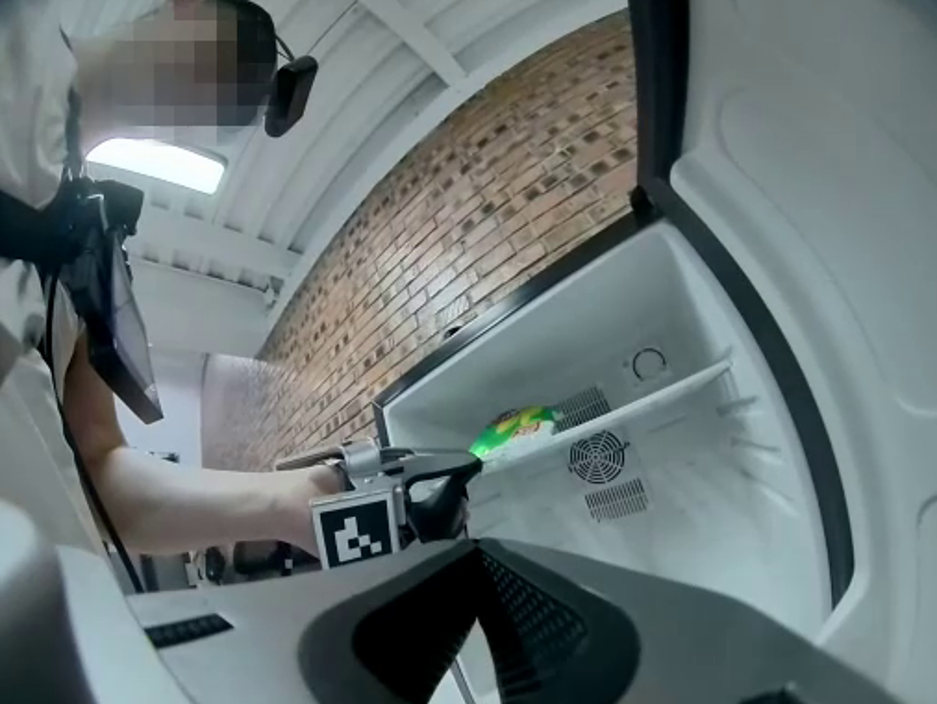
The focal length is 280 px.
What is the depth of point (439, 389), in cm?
34.7
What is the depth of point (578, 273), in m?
0.22
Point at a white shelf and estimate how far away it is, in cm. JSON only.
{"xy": [654, 402], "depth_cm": 22.1}
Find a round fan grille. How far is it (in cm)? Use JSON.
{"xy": [597, 456], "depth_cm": 38.2}
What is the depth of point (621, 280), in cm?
23.2
